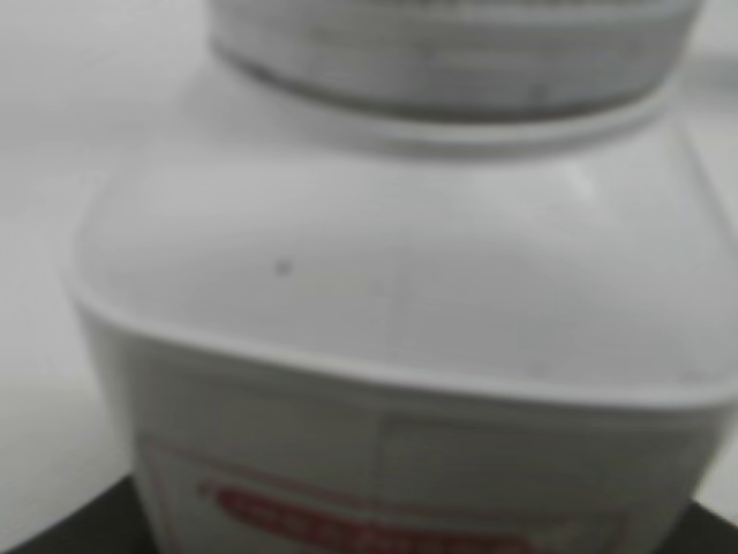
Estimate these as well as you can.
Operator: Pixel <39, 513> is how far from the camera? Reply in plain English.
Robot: Around 13.0 cm.
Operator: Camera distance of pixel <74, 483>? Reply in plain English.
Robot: Roughly 13.5 cm from the viewpoint.
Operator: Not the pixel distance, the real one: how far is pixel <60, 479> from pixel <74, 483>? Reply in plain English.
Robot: ~0.3 cm
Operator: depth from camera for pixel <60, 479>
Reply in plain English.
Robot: About 13.5 cm.
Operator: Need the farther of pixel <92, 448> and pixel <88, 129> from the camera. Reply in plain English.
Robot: pixel <88, 129>
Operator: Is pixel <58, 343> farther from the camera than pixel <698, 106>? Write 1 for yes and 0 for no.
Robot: 0
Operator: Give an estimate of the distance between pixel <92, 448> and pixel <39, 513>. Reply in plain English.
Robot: That's roughly 1.7 cm.
